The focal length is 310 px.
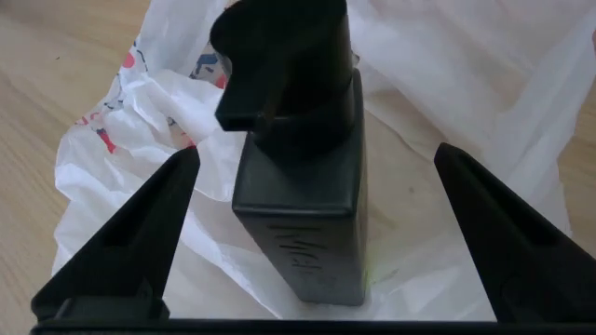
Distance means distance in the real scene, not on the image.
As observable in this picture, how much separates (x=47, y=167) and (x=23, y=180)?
0.067ft

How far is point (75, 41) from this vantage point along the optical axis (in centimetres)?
41.2

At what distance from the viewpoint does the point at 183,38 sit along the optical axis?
0.743 ft

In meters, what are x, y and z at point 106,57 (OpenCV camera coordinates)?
(-0.234, -0.136, 0.373)

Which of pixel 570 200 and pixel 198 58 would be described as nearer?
pixel 570 200

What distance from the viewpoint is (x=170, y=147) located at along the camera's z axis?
180 millimetres

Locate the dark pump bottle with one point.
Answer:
(303, 205)

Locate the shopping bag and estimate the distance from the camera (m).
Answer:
(447,84), 0.207 m

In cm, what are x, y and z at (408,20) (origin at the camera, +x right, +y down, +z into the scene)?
(8.3, -10.9, 22.4)

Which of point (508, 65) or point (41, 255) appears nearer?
point (508, 65)

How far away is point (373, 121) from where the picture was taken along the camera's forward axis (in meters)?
0.226

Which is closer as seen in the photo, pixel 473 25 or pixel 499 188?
pixel 499 188

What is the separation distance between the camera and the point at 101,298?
0.203ft

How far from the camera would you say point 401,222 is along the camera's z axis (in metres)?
0.178

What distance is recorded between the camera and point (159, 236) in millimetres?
85

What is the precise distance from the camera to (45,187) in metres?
0.259

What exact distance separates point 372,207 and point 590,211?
0.401 ft

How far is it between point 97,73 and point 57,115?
68 millimetres

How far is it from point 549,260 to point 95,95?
39.1 cm
